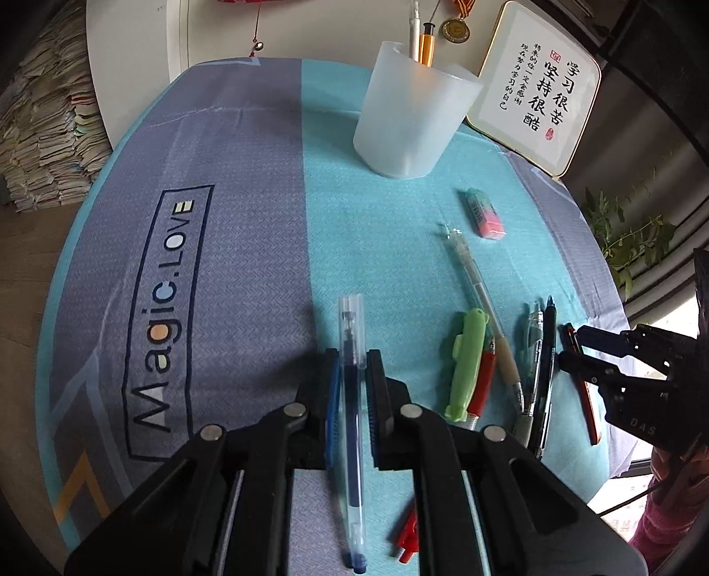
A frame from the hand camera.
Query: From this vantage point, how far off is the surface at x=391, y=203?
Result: 0.18 meters.
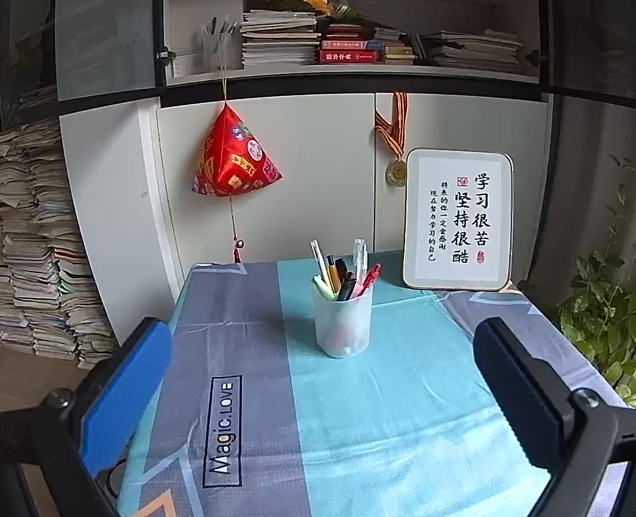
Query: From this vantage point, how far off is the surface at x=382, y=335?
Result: 0.51 meters.
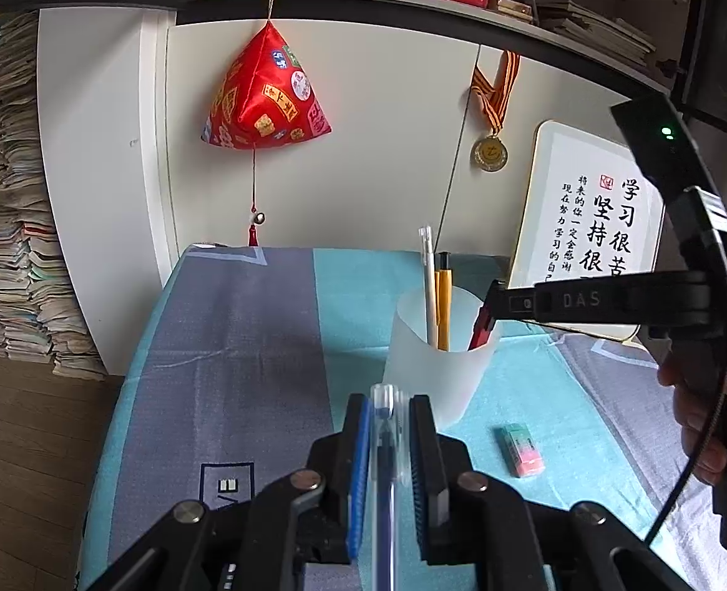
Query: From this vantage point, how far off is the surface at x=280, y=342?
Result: 0.35 meters.
